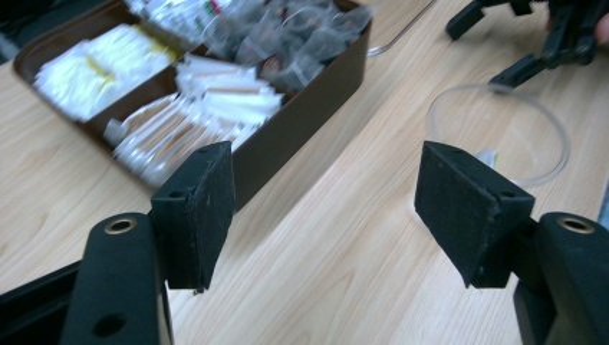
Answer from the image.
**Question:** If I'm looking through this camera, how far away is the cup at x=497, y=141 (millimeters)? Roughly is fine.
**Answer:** 272 mm

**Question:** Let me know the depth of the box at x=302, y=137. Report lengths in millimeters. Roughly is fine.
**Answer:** 271 mm

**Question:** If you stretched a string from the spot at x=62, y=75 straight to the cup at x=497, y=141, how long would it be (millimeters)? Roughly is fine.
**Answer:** 406 mm

